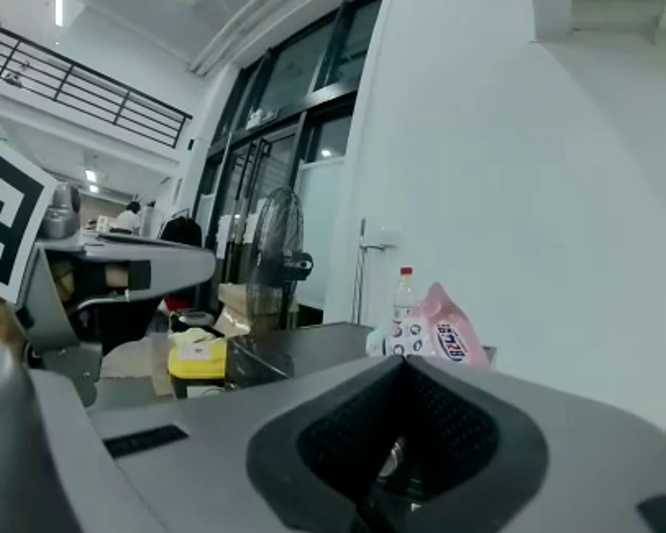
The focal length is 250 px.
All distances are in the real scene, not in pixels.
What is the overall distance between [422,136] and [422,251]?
59.9cm

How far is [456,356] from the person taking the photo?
1.178 feet

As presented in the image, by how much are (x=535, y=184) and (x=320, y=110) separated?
2053mm

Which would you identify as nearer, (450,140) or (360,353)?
(360,353)

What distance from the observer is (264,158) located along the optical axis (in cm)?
271.9

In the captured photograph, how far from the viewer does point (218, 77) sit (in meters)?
3.828

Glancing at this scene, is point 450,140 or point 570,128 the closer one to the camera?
point 570,128

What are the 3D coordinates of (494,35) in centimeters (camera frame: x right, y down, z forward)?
(80.2, -129.5, 82.6)

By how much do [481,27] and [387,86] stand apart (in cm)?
69.4

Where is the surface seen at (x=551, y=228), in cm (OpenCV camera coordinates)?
(81.3, -12.9, 68.9)

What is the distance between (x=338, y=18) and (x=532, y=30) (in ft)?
8.647

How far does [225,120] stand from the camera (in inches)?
150.18

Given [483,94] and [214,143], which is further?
[214,143]

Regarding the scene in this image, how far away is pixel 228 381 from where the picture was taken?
63.2 centimetres

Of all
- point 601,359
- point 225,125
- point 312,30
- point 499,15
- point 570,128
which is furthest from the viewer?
point 225,125

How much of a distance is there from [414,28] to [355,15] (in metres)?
1.955

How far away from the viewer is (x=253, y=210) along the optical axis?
2695mm

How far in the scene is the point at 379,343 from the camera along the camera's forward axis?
0.475m

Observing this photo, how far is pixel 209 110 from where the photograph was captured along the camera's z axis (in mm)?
3698

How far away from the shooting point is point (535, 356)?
714mm

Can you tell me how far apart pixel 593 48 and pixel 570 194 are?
861 millimetres

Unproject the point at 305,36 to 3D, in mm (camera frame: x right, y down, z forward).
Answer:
(-631, -3299, 2878)

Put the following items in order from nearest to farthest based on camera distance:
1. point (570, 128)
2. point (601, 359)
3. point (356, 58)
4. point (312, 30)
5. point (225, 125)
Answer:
point (601, 359)
point (570, 128)
point (356, 58)
point (312, 30)
point (225, 125)
